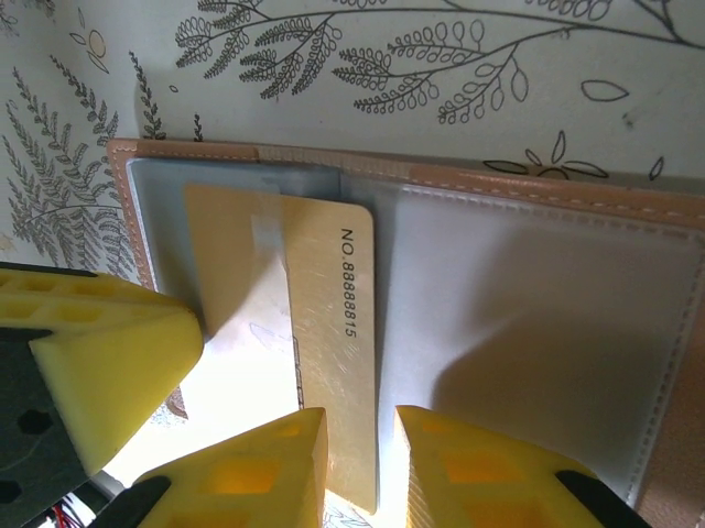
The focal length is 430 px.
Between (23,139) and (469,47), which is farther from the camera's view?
(23,139)

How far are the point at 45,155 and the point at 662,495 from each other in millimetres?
214

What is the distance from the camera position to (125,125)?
0.132 m

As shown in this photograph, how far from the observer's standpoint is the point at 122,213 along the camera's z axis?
0.150m

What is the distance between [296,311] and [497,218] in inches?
2.11

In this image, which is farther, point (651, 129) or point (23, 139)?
point (23, 139)

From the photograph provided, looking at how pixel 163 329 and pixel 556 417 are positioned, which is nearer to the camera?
pixel 556 417

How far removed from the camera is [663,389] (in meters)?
0.072

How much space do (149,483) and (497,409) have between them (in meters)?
0.067

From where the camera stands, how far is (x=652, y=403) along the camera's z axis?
0.074 metres

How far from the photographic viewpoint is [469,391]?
0.306 ft

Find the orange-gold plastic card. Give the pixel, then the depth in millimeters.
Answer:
[331, 320], 103 millimeters

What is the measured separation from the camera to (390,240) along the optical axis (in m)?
0.090

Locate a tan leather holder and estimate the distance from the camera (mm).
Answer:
[463, 183], 78 mm

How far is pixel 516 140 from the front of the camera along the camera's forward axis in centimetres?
7.4

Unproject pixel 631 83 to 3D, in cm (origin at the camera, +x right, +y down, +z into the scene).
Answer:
(4.1, -2.7, 6.3)

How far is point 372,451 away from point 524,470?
0.190 ft

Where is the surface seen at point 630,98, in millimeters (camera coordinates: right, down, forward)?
(41, -25, 64)

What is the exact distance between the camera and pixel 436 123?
81 millimetres
